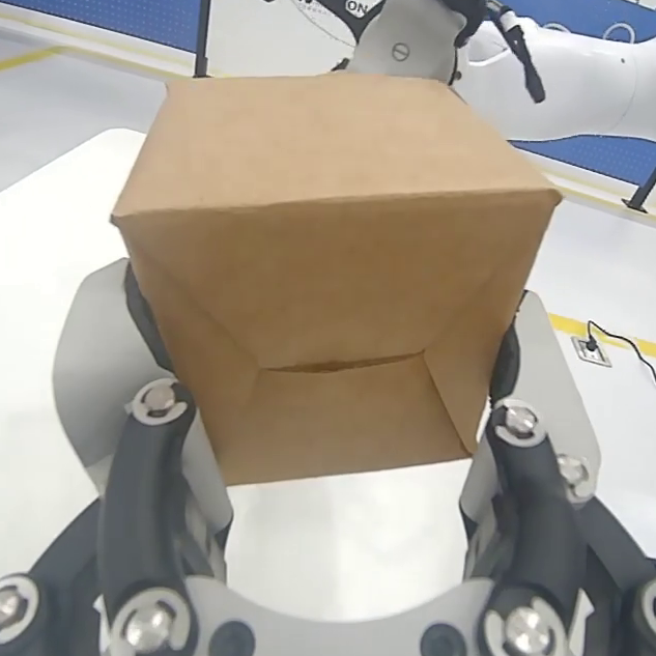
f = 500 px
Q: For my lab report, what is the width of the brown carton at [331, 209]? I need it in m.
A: 0.077 metres
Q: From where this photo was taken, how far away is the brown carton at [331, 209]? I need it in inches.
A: 3.4 inches
